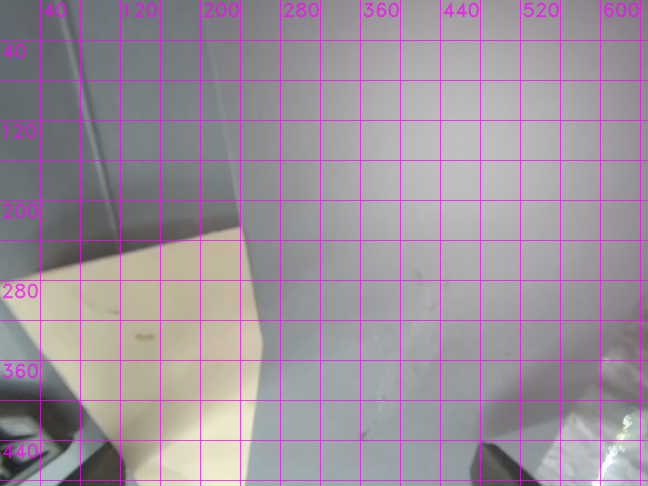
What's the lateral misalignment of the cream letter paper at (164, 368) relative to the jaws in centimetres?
Left: 3.1 cm

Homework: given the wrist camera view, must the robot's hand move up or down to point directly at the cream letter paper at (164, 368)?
Up

